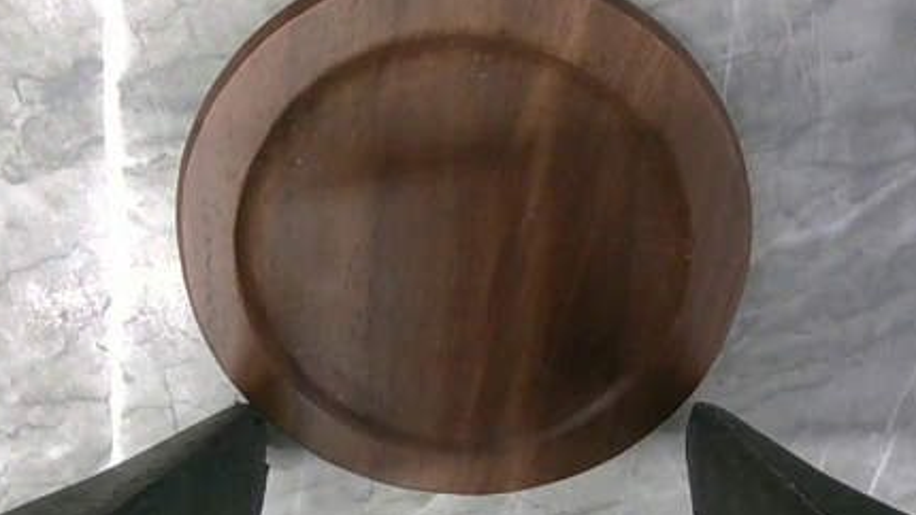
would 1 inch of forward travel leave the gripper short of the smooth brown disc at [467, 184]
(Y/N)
N
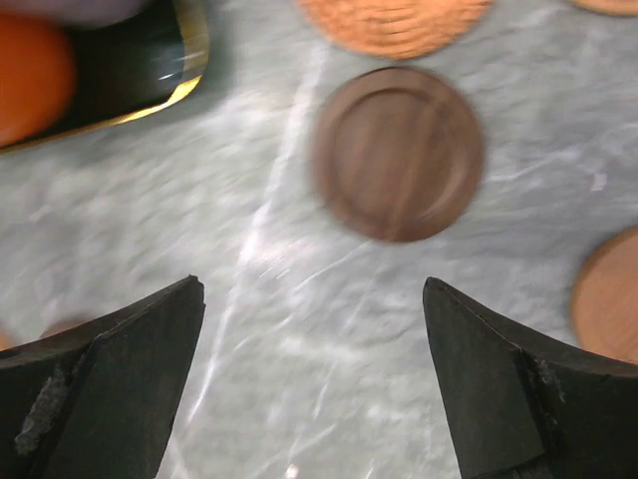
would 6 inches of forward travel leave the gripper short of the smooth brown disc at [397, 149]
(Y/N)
N
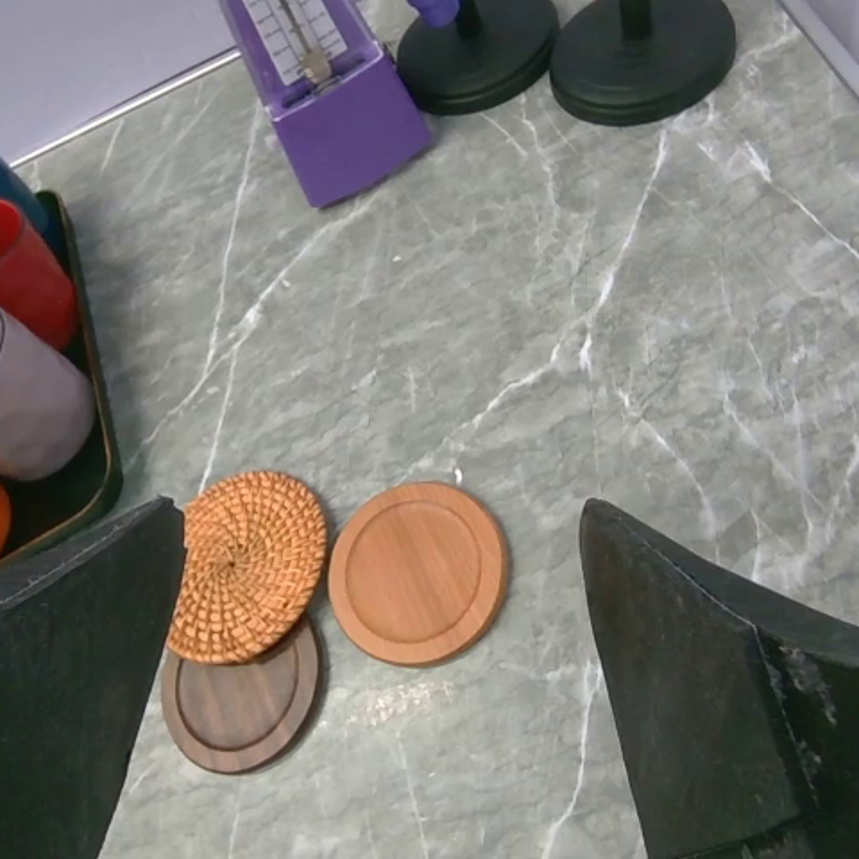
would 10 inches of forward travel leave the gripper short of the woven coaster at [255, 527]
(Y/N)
N
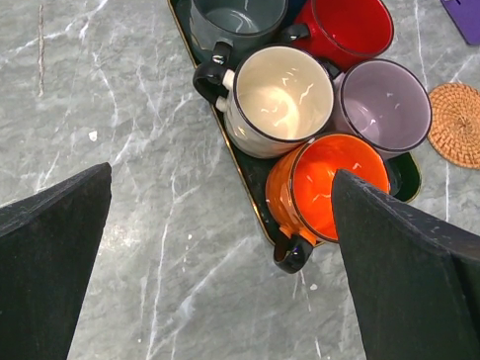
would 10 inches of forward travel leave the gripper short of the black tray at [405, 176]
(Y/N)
N
